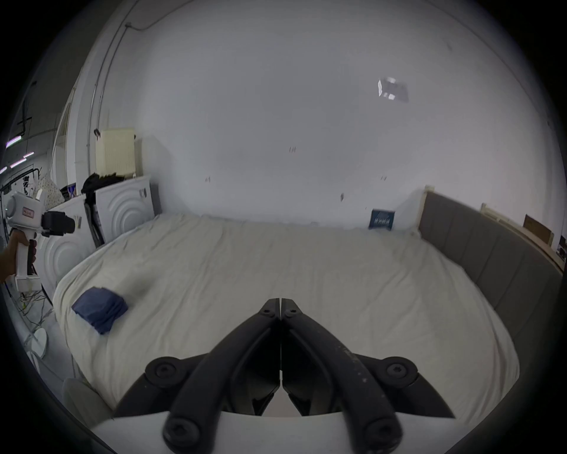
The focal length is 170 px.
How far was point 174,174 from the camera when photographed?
1.19m

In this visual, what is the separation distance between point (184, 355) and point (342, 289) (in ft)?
1.60

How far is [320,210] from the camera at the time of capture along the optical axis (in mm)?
1096

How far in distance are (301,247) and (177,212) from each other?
1184mm

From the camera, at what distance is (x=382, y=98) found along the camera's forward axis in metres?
0.74

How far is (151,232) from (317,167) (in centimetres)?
112.6

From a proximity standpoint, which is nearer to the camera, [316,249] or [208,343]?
[208,343]

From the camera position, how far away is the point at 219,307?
16.46 inches

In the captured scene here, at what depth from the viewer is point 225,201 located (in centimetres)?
119.4

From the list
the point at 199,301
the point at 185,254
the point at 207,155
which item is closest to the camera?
the point at 199,301

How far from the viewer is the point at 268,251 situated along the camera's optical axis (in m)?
0.72

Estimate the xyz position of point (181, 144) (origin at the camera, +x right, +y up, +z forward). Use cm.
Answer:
(-82.3, 67.0, 108.6)

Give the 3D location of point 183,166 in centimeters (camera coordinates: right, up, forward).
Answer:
(-81.9, 49.6, 115.3)

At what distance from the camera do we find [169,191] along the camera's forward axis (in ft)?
4.14

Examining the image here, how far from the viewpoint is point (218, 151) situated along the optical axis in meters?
1.07

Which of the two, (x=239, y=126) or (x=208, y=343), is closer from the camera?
(x=208, y=343)

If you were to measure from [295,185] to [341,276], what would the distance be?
69.0 centimetres

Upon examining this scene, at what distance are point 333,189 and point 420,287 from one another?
763 mm

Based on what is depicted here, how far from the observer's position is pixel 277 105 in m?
0.89

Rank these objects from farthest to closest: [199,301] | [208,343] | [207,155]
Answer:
[207,155], [199,301], [208,343]

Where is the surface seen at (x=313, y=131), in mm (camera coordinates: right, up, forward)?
(187, 594, 923)

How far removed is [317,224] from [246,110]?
92.6 cm

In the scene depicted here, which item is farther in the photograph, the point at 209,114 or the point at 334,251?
the point at 209,114
